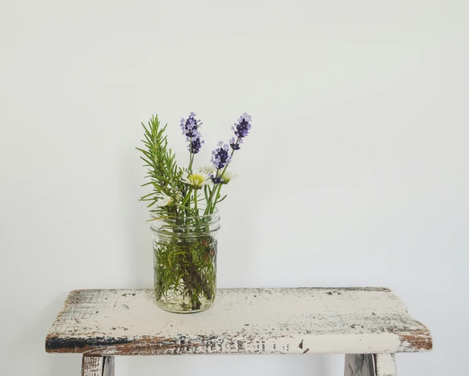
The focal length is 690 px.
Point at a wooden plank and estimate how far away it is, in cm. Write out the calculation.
Pixel: (237, 322)
Opposite edges: (51, 327), (418, 322)
Size in pixels = sqrt((418 - 51)**2 + (327 - 322)**2) = 367 px
Physical size ~ 43.6 cm
Distance from the camera = focal length * physical size / size in pixels = 690 * 43.6 / 367 = 82.0 cm
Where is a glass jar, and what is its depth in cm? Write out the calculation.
Pixel: (185, 261)
Opposite edges: (183, 313), (187, 217)
Size in pixels = sqrt((187 - 183)**2 + (313 - 217)**2) = 96 px
Physical size ~ 11.7 cm
Distance from the camera = focal length * physical size / size in pixels = 690 * 11.7 / 96 = 84.1 cm
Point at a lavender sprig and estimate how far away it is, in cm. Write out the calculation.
Pixel: (225, 158)
Opposite edges: (204, 213), (245, 112)
Size in pixels = sqrt((245 - 204)**2 + (213 - 112)**2) = 109 px
Physical size ~ 13.1 cm
Distance from the camera = focal length * physical size / size in pixels = 690 * 13.1 / 109 = 82.9 cm
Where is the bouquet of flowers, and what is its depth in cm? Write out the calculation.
Pixel: (185, 213)
Opposite edges: (182, 311), (191, 112)
Size in pixels = sqrt((191 - 182)**2 + (311 - 112)**2) = 199 px
Physical size ~ 24.4 cm
Distance from the camera = focal length * physical size / size in pixels = 690 * 24.4 / 199 = 84.6 cm
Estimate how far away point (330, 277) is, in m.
1.01
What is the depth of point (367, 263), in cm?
101.3
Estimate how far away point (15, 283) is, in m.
0.98
